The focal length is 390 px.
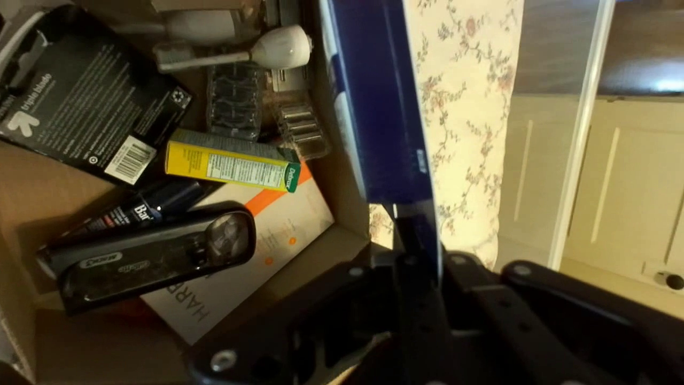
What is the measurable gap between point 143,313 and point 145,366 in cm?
6.0

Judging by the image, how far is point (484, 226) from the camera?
68.1cm

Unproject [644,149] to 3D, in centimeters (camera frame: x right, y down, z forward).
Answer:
(129.7, -19.7, 170.4)

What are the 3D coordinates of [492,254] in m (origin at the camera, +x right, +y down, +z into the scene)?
(0.273, 0.110, 0.725)

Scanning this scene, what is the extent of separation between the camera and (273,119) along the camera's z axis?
397 mm

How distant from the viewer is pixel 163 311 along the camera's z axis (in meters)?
0.358

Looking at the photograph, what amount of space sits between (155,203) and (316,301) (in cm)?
26.3

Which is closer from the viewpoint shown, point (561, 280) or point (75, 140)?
point (561, 280)

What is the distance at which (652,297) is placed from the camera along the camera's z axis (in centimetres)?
181.3

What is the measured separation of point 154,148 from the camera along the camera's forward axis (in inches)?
12.10

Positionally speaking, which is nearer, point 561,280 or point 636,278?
point 561,280

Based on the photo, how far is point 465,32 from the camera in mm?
516

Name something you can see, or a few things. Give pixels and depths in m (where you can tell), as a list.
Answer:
- pack (382, 106)
- yellow carton (230, 166): 0.319 m
- razor case (154, 257): 0.320 m

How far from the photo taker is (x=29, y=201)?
0.288m

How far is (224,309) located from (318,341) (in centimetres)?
32.4

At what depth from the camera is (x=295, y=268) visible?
0.425 metres

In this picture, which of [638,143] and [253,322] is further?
[638,143]

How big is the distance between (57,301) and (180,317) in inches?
3.83
